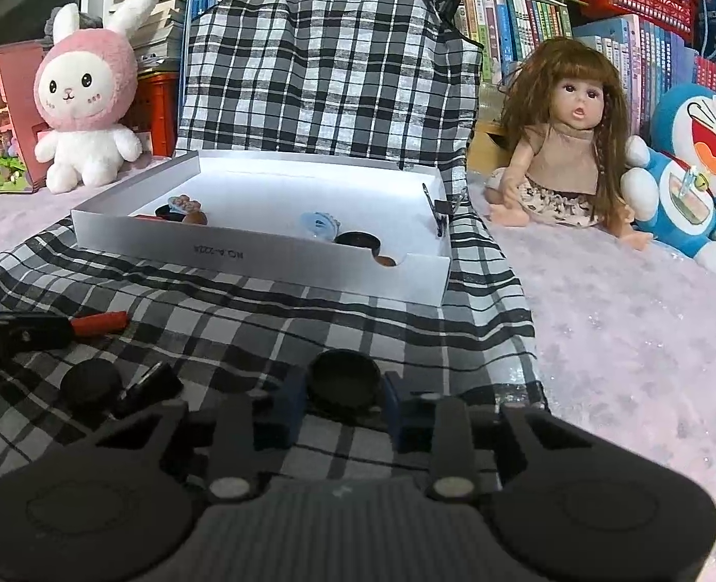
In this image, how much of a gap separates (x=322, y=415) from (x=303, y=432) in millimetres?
12

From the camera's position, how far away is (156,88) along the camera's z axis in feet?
1.51

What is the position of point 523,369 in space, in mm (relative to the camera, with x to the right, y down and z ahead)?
(83, 40, 178)

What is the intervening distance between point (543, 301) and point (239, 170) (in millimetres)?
376

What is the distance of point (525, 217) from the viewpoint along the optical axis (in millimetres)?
380

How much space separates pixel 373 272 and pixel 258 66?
365mm

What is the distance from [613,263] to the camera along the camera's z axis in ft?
1.06

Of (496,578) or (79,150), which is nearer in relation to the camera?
(496,578)

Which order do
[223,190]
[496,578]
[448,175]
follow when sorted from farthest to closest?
[448,175]
[223,190]
[496,578]

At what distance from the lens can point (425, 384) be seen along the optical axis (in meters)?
0.18

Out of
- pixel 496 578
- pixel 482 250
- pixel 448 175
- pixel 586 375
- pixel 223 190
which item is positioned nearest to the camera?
pixel 496 578

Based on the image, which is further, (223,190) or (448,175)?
(448,175)

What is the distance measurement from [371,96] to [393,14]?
0.12m

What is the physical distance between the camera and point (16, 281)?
0.719 feet

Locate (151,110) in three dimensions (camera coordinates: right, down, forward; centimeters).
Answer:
(-31.7, -28.0, 48.4)

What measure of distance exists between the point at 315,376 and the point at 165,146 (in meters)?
0.51

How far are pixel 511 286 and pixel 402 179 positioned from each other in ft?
0.71

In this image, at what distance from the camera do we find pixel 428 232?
12.83 inches

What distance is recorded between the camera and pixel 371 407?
16.3 centimetres

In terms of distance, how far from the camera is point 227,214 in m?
0.34

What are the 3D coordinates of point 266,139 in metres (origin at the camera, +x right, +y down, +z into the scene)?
(-0.115, -0.194, 0.455)

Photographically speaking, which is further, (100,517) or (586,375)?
(586,375)

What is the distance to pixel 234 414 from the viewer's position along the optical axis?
0.08 m
